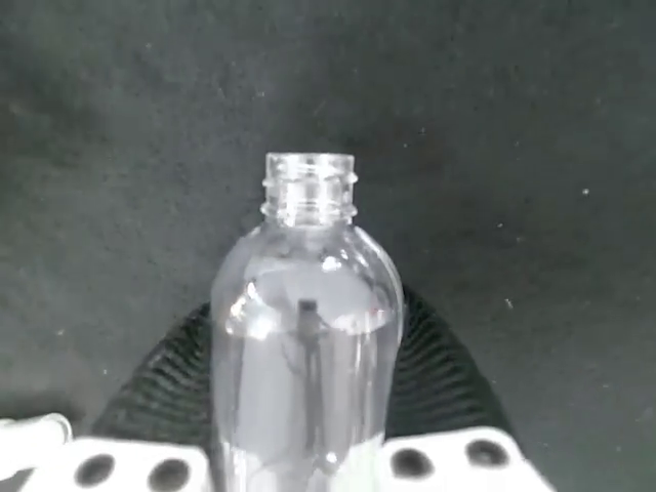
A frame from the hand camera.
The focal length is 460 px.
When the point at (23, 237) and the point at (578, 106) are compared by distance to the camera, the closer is the point at (578, 106).
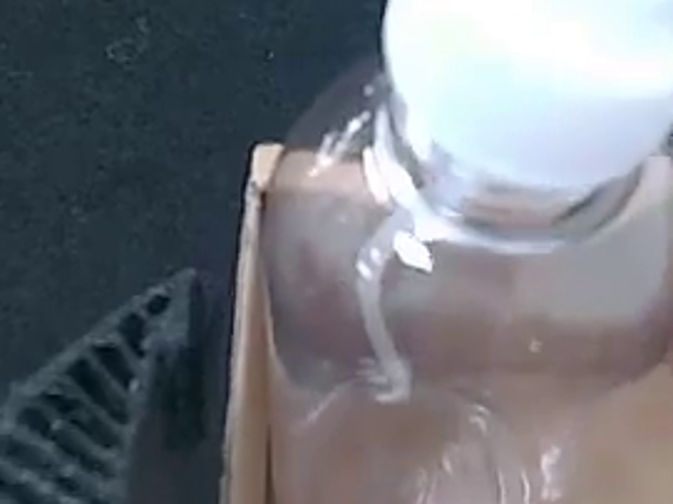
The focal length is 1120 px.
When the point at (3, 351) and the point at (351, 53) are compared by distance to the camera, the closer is the point at (3, 351).
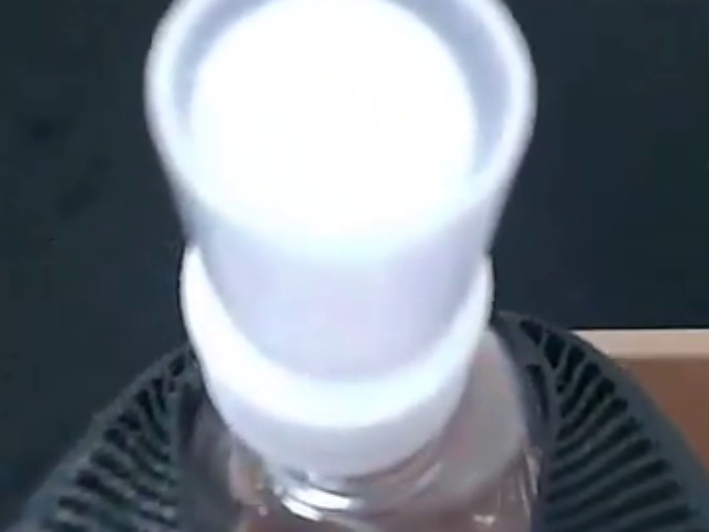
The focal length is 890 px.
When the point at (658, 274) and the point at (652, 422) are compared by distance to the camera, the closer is the point at (652, 422).
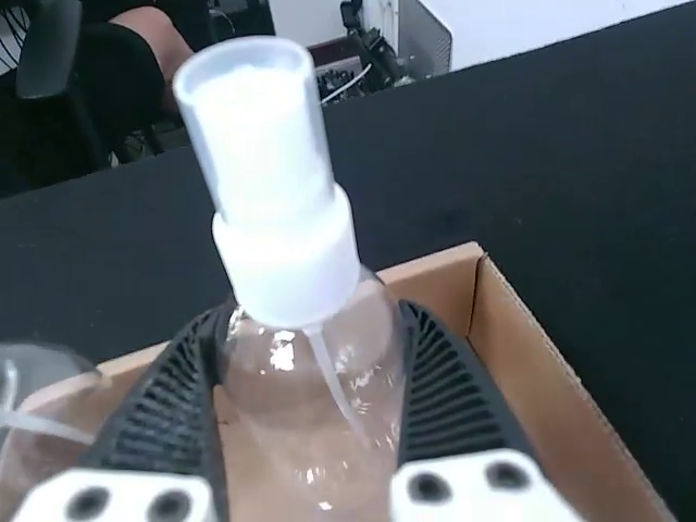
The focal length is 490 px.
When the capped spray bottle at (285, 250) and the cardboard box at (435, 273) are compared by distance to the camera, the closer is the capped spray bottle.
